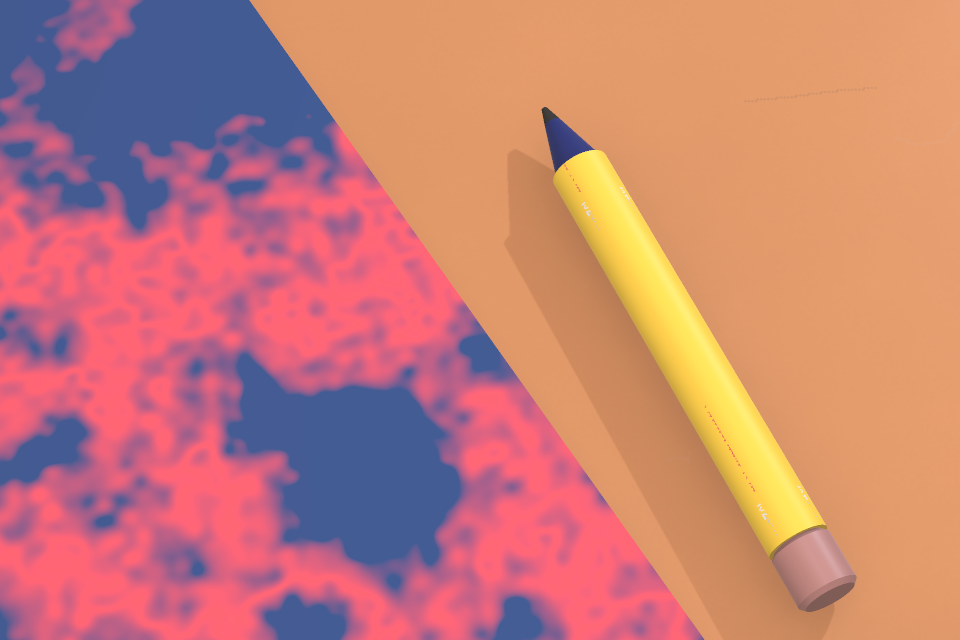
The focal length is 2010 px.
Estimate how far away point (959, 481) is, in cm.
38.7
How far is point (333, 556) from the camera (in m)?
0.380
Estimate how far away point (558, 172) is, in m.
0.409
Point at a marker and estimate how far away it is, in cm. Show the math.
Location: (699, 373)
Endpoints: (662, 370), (715, 339)
Apparent size = √((715 - 662)² + (370 - 339)²) = 61 px
Actual size ≈ 1.2 cm
Distance = focal length · actual size / apparent size = 2010 · 1.2 / 61 = 39.5 cm
